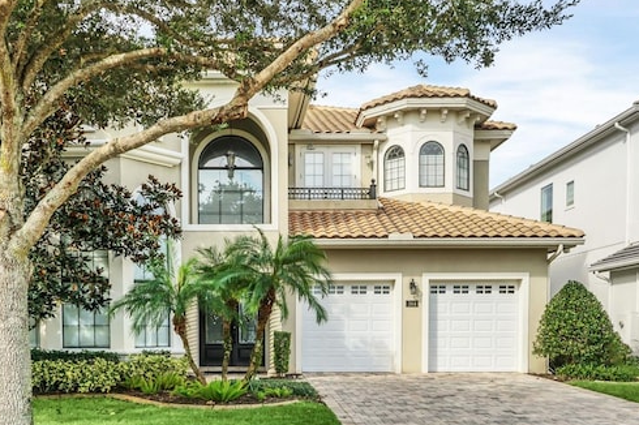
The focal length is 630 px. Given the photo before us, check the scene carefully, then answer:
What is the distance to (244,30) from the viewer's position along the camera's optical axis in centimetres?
760

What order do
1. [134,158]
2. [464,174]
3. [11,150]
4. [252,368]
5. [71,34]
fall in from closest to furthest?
[11,150]
[71,34]
[252,368]
[134,158]
[464,174]

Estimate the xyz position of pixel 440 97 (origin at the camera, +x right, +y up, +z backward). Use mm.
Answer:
(3345, 3197, -17570)

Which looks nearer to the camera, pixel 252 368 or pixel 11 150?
pixel 11 150

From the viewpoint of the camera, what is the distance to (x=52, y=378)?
1121cm

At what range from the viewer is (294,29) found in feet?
25.4

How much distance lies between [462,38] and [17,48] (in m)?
4.82

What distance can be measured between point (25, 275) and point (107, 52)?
2.97m

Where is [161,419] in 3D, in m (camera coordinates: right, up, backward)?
(-2.24, -2.92, -8.99)

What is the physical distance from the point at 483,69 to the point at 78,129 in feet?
24.7

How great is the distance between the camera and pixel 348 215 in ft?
52.8

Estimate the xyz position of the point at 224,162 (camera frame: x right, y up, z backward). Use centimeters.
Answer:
(-230, 122, -1551)

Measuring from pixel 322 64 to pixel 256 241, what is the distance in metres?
4.68

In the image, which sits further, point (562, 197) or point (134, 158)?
point (562, 197)

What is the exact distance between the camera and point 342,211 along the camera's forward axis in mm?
16477

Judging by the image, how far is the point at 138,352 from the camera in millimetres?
13227

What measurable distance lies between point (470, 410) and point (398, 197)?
8974 millimetres

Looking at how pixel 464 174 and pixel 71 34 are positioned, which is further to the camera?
pixel 464 174

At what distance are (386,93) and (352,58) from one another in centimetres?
1100

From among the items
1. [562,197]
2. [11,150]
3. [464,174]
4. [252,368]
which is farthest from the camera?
[562,197]

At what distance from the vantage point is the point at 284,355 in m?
14.2

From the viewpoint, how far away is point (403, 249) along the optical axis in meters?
14.9

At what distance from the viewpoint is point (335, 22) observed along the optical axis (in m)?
6.37
